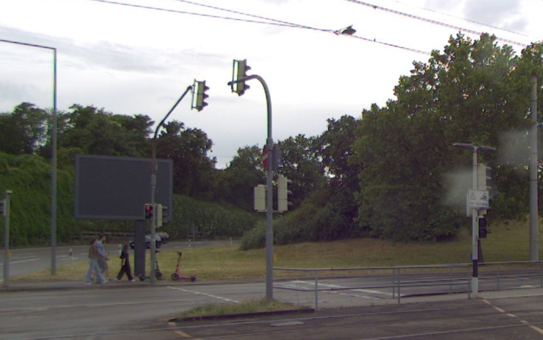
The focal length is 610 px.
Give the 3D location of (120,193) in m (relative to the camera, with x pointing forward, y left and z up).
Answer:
(28.86, 6.71, -1.07)

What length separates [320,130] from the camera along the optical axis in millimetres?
75541

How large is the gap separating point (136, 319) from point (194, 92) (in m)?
10.5

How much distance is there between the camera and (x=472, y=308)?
12668mm

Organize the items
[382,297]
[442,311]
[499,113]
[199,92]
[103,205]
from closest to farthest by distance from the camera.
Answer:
1. [442,311]
2. [382,297]
3. [199,92]
4. [103,205]
5. [499,113]

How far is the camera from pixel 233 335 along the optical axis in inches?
361

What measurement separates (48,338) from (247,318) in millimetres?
3555

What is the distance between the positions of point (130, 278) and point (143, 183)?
5270mm

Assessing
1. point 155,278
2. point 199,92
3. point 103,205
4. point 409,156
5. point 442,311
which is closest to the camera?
point 442,311

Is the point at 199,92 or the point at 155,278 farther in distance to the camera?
the point at 155,278

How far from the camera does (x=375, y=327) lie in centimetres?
971

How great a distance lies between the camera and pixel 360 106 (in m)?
41.9

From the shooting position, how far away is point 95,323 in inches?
444

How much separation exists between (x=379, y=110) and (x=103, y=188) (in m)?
20.3

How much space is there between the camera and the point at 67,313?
13.0 metres

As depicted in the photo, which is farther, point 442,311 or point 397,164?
point 397,164

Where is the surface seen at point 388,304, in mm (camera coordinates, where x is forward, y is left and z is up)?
(13485, -2686, -2924)

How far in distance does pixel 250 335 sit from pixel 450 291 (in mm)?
9240

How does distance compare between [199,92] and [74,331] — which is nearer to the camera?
[74,331]

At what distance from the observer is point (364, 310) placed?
40.8 ft

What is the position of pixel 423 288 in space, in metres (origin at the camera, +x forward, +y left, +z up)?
(18.14, -4.69, -3.48)

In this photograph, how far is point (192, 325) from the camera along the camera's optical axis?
1070 cm

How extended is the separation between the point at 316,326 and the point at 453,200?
95.4 ft
